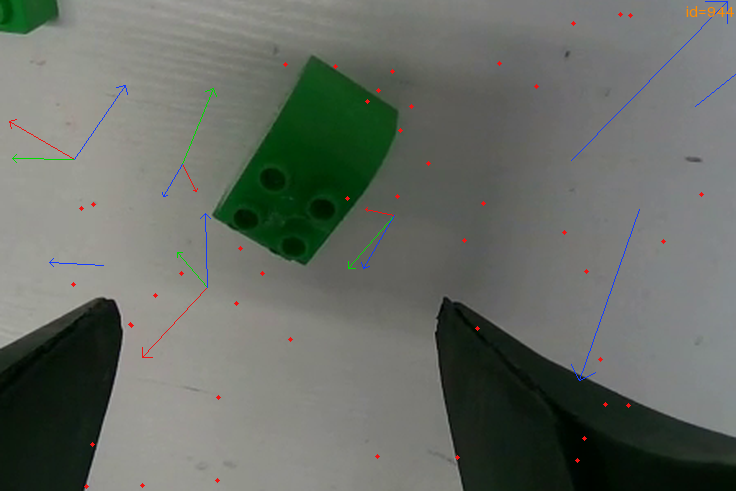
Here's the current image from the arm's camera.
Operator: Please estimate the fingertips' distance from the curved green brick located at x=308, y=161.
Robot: ~4.7 centimeters
